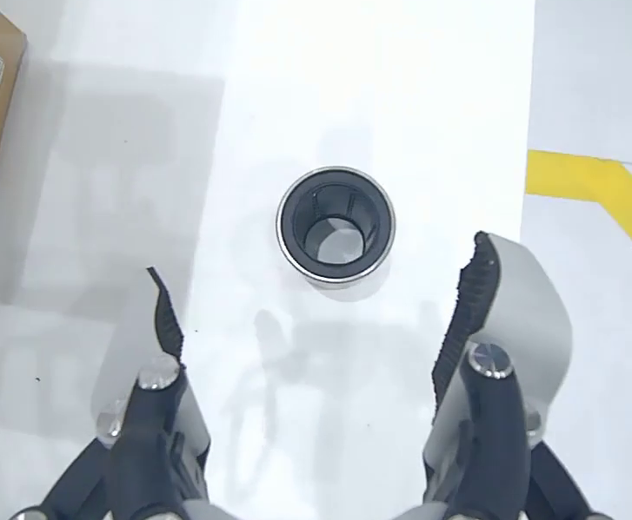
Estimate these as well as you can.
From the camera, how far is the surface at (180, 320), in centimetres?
Approx. 24.5 cm

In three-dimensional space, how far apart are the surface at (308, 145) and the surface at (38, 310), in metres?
Approx. 0.190 m

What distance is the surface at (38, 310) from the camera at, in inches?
Approx. 9.9 in

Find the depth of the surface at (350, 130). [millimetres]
Approx. 248 mm

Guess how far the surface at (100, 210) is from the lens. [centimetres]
Approx. 25.5 cm

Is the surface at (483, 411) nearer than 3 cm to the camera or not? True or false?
False

